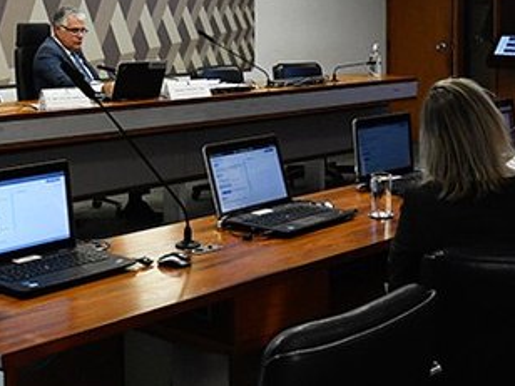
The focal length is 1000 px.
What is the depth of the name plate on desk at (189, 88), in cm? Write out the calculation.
Endpoints: (163, 85), (217, 85)
Real span ≈ 33.0 cm
Span in pixels = 217 - 163 = 54 px
Depth = focal length × real span / span in pixels = 1000 × 33.0 / 54 = 611.1 cm
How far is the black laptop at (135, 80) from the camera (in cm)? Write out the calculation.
Endpoints: (113, 80), (164, 80)
Real span ≈ 29.9 cm
Span in pixels = 164 - 113 = 51 px
Depth = focal length × real span / span in pixels = 1000 × 29.9 / 51 = 586.3 cm
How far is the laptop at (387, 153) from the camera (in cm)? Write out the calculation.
Endpoints: (367, 116), (367, 184)
Real span ≈ 27.8 cm
Span in pixels = 184 - 116 = 68 px
Depth = focal length × real span / span in pixels = 1000 × 27.8 / 68 = 408.8 cm
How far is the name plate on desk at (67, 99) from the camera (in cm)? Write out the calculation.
Endpoints: (37, 104), (93, 101)
Real span ≈ 30.6 cm
Span in pixels = √((93 - 37)² + (104 - 101)²) = 56 px
Depth = focal length × real span / span in pixels = 1000 × 30.6 / 56 = 546.4 cm
